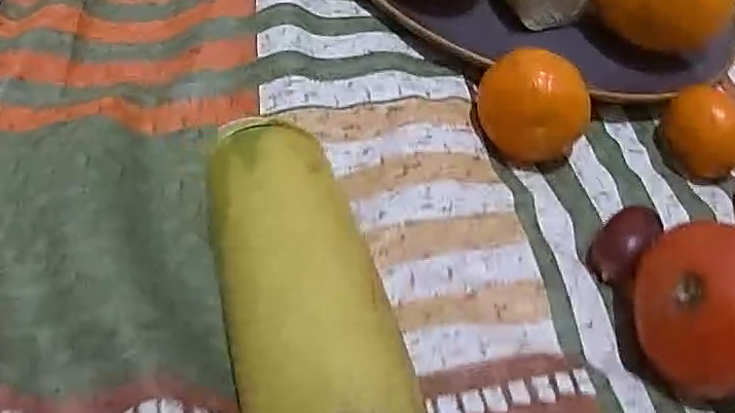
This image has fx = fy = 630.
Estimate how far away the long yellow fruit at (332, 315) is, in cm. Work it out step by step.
Real span ≈ 3.6 cm
Edges: (227, 339), (390, 303)
Span in the image = √((390 − 227)² + (339 − 303)²) = 167 px
Distance from the camera = focal length × real span / span in the image = 630 × 3.6 / 167 = 13.6 cm
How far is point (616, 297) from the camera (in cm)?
17.5
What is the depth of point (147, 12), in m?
0.225
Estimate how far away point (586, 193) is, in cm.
19.6
